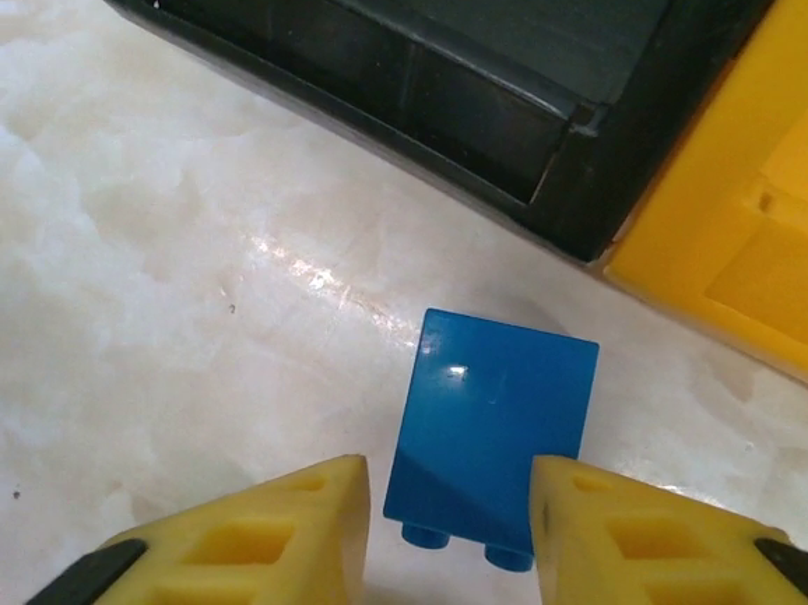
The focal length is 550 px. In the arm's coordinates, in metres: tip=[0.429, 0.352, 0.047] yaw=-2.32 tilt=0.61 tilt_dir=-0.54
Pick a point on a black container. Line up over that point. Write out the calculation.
Black container: at (365, 38)
Where the gripper would land: (452, 481)
Offset right in the image ≈ -0.013 m
Offset up in the image ≈ 0.078 m
Image right, in the arm's axes = (cos(yaw), sin(yaw)) = (cos(-2.32), sin(-2.32)) = (-0.681, -0.732)
Image up, in the arm's axes = (-sin(yaw), cos(yaw)) = (0.732, -0.681)
Move = offset right × image right + offset up × image up = -0.013 × (-0.681, -0.732) + 0.078 × (0.732, -0.681) = (0.066, -0.044) m
Target = tip + move = (0.429, 0.352) + (0.066, -0.044) = (0.495, 0.308) m
Distance to move = √(0.066² + (-0.044)²) = 0.079 m
Lined up already (within 0.02 m)? 0.079 ≥ 0.02, so no
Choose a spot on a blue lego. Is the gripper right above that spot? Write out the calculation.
Blue lego: at (498, 396)
Where the gripper would land: (452, 481)
Offset right in the image ≈ 0.008 m
Offset up in the image ≈ 0.015 m
Image right, in the arm's axes = (cos(yaw), sin(yaw)) = (cos(-2.32), sin(-2.32)) = (-0.681, -0.732)
Image up, in the arm's axes = (-sin(yaw), cos(yaw)) = (0.732, -0.681)
Move = offset right × image right + offset up × image up = 0.008 × (-0.681, -0.732) + 0.015 × (0.732, -0.681) = (0.006, -0.016) m
Target = tip + move = (0.429, 0.352) + (0.006, -0.016) = (0.435, 0.336) m
Distance to move = √(0.006² + (-0.016)²) = 0.017 m
Lined up (within 0.02 m)? 0.017 < 0.02, so yes
